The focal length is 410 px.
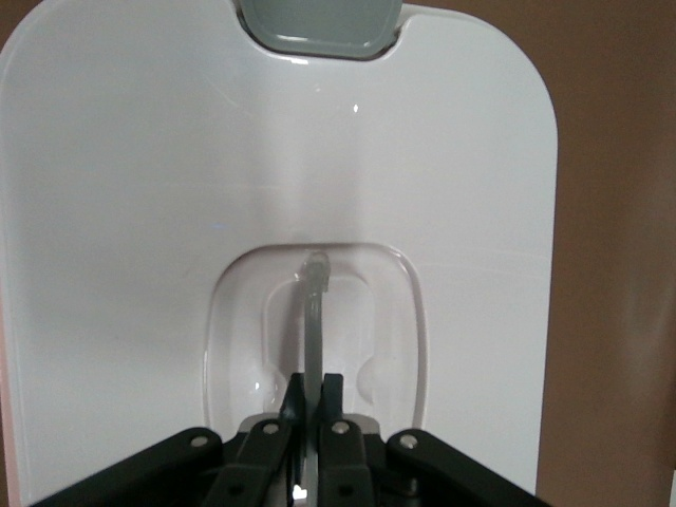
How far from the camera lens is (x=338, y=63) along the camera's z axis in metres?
0.160

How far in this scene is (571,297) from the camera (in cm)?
44.4

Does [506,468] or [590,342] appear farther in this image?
[590,342]

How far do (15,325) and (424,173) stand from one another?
16.8cm

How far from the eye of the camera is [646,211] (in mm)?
451

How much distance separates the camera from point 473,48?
0.171 metres

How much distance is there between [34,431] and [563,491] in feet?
1.780

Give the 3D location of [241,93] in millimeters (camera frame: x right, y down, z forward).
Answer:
(-38, -63, 156)

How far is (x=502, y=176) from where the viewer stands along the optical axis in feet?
0.596

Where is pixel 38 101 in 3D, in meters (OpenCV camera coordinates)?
(-0.105, -0.054, 0.141)

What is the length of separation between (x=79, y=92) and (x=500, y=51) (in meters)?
0.166

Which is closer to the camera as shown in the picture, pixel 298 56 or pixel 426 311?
pixel 298 56

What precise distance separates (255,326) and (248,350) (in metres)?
0.010

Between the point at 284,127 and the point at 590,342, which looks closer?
the point at 284,127

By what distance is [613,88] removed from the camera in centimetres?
42.0

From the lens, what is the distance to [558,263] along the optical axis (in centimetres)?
43.3

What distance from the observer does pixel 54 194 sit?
147mm
